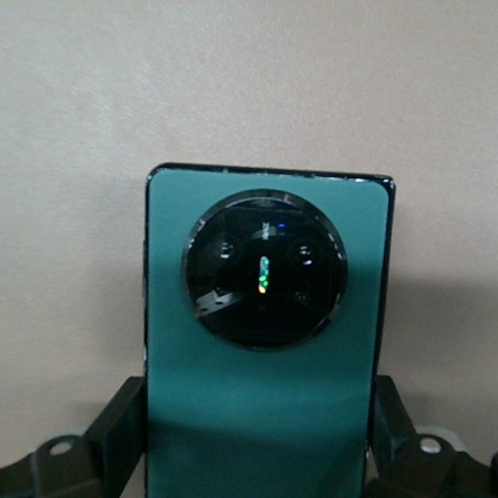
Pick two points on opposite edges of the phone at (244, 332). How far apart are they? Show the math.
True span: about 6.8 cm
Edges: (145, 330), (379, 335)
Span in the image = sqrt((379 - 145)^2 + (335 - 330)^2) = 234 px
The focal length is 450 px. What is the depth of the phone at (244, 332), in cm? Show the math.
Depth = focal length * true span / span in the image = 450 * 6.8 / 234 = 13.1 cm
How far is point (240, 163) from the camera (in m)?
0.163
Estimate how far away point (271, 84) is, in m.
0.162
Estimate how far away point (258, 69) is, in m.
0.162
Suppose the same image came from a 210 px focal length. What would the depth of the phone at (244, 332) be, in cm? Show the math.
Depth = focal length * true span / span in the image = 210 * 6.8 / 234 = 6.1 cm
